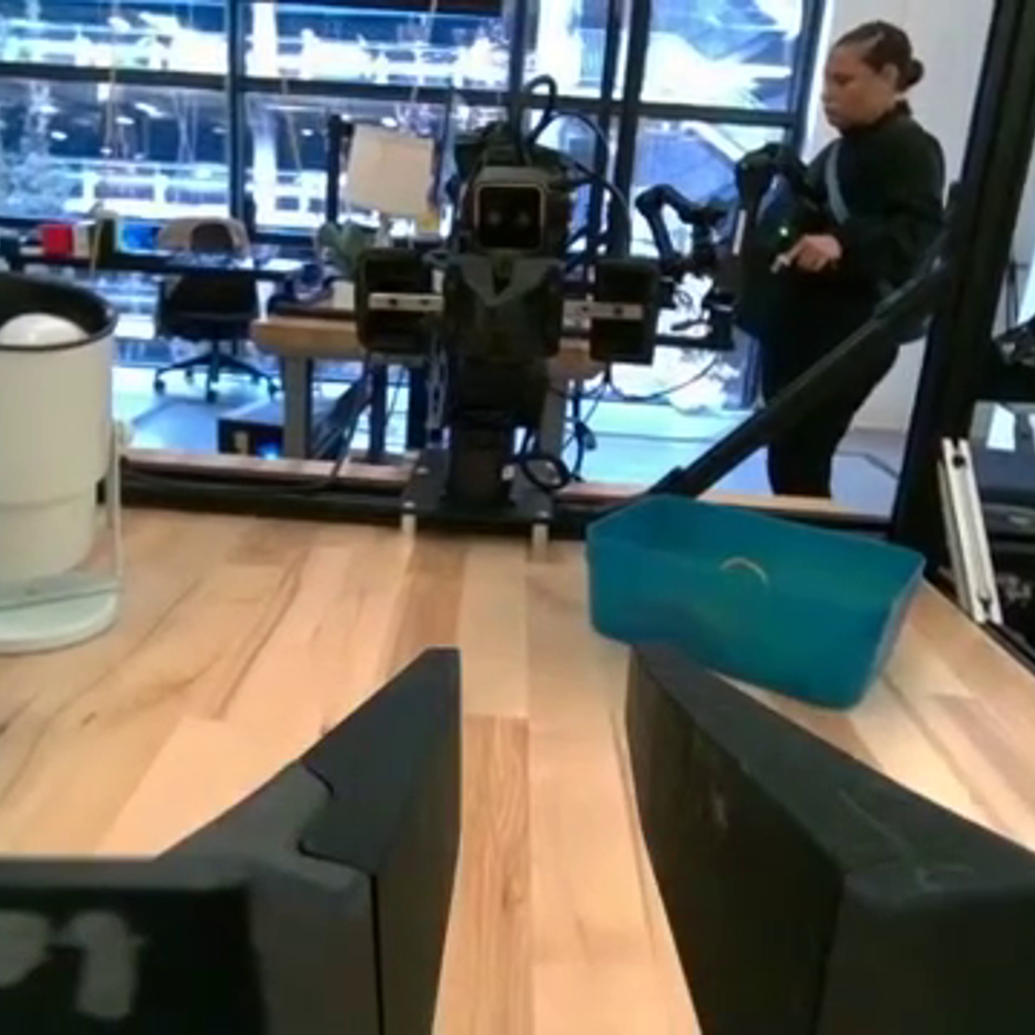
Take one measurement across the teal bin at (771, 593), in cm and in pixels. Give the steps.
True span ≈ 17.9 cm
Edges: (588, 557), (895, 634)
Span in the image = √((895 - 588)² + (634 - 557)²) = 317 px
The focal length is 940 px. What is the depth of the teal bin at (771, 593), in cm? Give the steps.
Distance from the camera = focal length × true span / span in the image = 940 × 17.9 / 317 = 53.1 cm
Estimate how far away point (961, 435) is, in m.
0.72
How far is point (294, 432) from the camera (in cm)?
215.2
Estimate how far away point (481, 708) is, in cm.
49.9
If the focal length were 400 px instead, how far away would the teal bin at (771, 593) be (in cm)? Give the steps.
Distance from the camera = focal length × true span / span in the image = 400 × 17.9 / 317 = 22.6 cm
